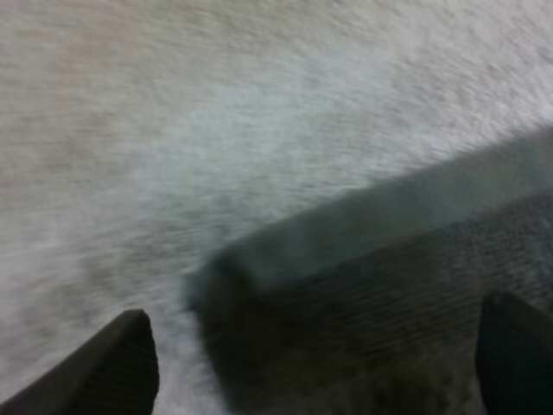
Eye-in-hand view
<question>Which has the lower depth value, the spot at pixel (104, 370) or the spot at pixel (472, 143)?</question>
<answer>The nearer one is the spot at pixel (104, 370).</answer>
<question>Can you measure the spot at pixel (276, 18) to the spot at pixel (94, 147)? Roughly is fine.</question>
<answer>Around 2 in.</answer>
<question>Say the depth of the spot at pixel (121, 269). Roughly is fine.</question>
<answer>The camera is 5 in from the spot at pixel (121, 269).</answer>
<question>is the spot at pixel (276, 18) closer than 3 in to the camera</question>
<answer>no</answer>
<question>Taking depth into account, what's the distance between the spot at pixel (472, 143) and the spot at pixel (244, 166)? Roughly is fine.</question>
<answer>approx 2 in</answer>
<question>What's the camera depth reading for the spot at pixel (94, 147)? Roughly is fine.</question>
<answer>The depth is 5 in.</answer>
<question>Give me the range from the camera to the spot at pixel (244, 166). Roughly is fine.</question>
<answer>It's about 5 in away.</answer>
